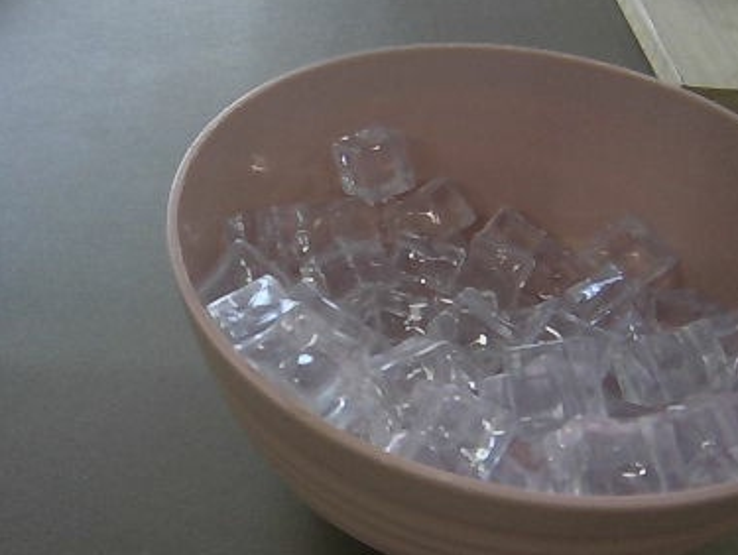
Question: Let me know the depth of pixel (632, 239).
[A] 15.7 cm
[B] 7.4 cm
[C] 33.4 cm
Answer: C

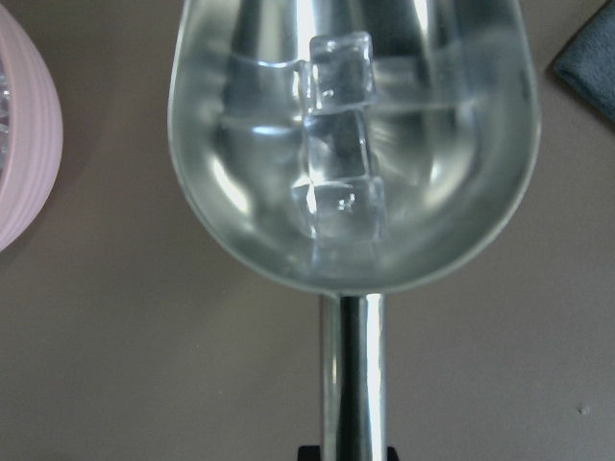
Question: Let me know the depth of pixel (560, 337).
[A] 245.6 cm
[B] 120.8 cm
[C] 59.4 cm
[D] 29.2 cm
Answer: D

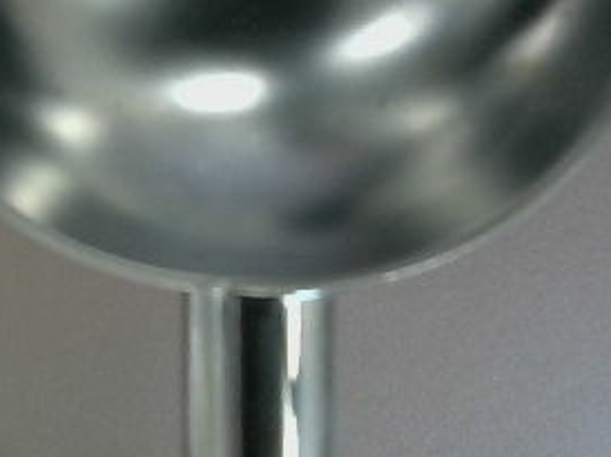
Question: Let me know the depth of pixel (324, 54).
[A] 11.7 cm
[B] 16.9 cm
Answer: A

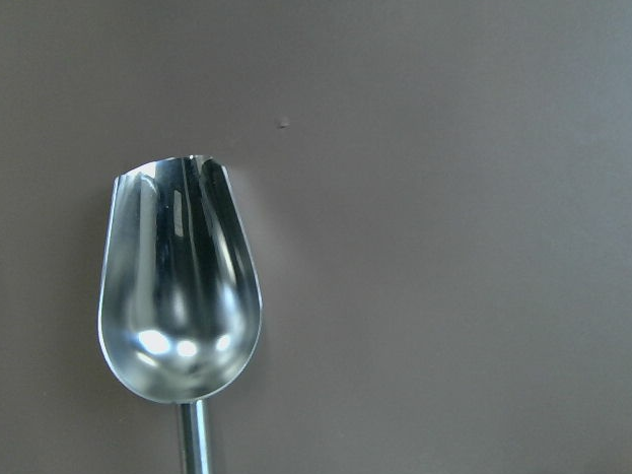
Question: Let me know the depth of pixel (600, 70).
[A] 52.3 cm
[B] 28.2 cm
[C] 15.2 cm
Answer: B

